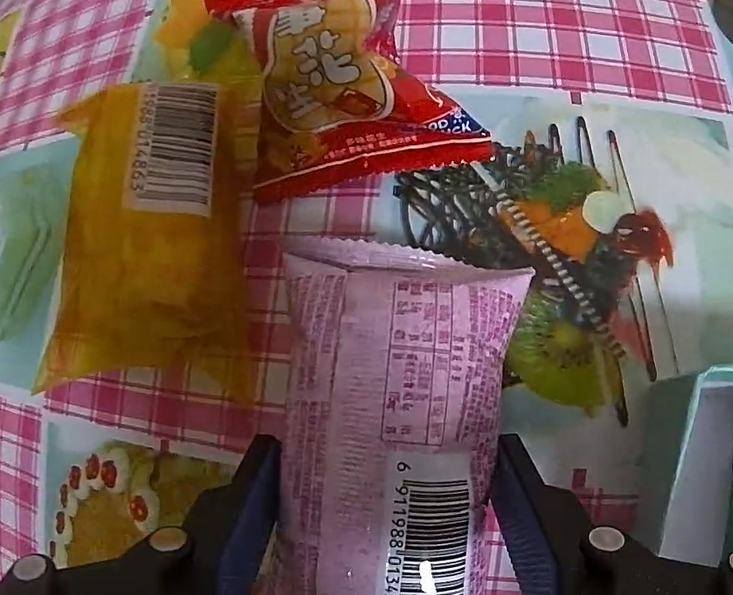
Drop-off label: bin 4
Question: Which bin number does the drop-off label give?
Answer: The label gives bin 4.

Question: What's the range from the camera to the surface at 449,235? Use a full sentence.
Answer: Relative to the camera, the surface at 449,235 sits at a depth of 139 mm.

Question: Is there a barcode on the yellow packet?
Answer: Yes, there is

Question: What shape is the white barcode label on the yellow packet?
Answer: Rectangular

Question: Which lies at the greater depth: the pink packet located at 401,433 or the surface at 155,145? Use a full sentence.
Answer: As for the pink packet located at 401,433 and the surface at 155,145, the farther away is the surface at 155,145.

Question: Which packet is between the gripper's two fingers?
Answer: The pink packet

